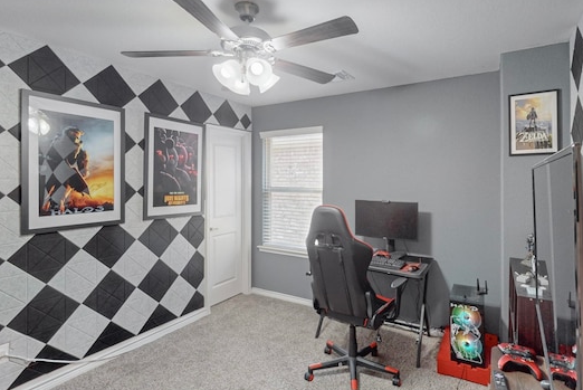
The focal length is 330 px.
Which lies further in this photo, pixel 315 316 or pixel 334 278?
pixel 315 316

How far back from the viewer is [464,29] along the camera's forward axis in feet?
6.53

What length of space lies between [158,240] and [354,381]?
2040 millimetres

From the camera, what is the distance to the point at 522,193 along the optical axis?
7.59 ft

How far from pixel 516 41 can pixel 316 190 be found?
89.2 inches

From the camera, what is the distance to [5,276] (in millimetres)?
2206

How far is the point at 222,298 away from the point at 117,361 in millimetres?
1359

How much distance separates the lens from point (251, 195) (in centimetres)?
419

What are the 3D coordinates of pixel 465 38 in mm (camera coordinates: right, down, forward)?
(1152, -1038, 2110)

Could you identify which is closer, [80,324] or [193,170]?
[80,324]

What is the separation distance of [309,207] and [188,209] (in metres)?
1.35

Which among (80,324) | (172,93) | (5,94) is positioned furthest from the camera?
(172,93)

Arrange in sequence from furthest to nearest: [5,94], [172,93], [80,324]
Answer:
1. [172,93]
2. [80,324]
3. [5,94]

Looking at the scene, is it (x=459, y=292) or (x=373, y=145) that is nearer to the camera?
(x=459, y=292)

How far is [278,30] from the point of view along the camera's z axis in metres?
2.01

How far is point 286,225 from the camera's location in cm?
402

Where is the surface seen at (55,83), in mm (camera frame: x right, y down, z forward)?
(-1685, -802, 2381)

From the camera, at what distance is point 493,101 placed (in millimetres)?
2732

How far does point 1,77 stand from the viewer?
213cm

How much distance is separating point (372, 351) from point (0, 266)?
2.67 metres

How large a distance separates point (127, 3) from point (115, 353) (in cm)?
258

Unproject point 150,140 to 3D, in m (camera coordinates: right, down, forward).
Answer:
(-1.27, -0.50, 3.00)

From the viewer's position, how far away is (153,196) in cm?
306
